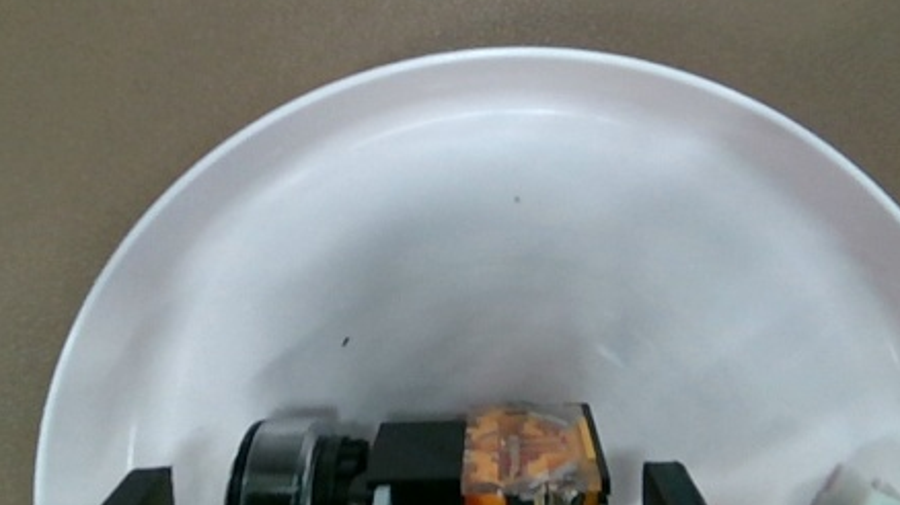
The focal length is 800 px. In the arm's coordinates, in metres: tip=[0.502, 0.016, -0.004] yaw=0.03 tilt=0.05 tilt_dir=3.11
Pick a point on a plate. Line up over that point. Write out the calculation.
Plate: at (448, 232)
Going straight down, the gripper lands at: (408, 479)
Offset right in the image ≈ 0.010 m
Offset up in the image ≈ 0.051 m
Image right, in the arm's axes = (cos(yaw), sin(yaw)) = (cos(0.03), sin(0.03)) = (1.000, 0.030)
Image up, in the arm's axes = (-sin(yaw), cos(yaw)) = (-0.030, 1.000)
Move = offset right × image right + offset up × image up = 0.010 × (1.000, 0.030) + 0.051 × (-0.030, 1.000) = (0.008, 0.051) m
Target = tip + move = (0.502, 0.016) + (0.008, 0.051) = (0.510, 0.067) m
Distance to move = √(0.008² + 0.051²) = 0.052 m
Lined up to begin with (within 0.02 m)? 0.052 ≥ 0.02, so no
